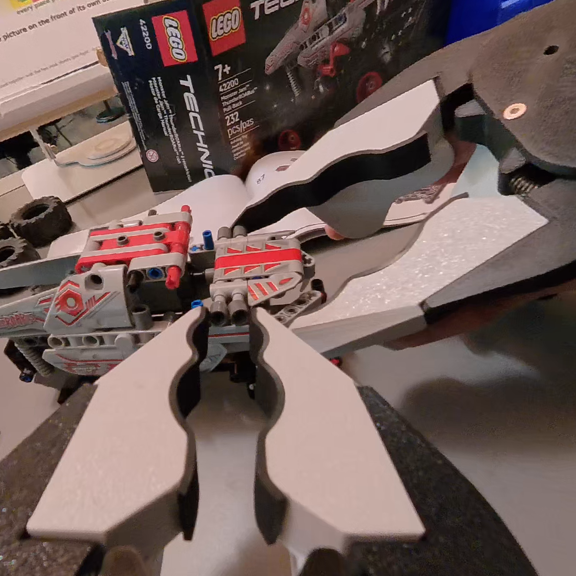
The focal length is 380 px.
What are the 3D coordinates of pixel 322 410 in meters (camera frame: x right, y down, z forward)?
(0.007, 0.029, 0.088)

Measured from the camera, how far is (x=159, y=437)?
0.242 ft

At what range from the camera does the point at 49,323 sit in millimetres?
148

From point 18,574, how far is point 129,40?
0.363 meters

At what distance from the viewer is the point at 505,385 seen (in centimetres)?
19.3

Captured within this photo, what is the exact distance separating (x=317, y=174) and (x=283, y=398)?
0.115 m

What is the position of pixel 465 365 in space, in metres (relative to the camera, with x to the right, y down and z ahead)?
(0.086, 0.041, 0.203)

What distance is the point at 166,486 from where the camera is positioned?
0.206 feet

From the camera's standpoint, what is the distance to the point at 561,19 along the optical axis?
0.156 meters

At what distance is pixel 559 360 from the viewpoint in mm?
201

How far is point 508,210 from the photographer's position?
0.135 meters

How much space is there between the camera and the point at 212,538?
147 mm

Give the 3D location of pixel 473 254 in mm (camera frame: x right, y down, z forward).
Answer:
(55, -8, 132)

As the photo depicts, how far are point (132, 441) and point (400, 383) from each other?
155mm

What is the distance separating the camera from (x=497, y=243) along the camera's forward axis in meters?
0.131
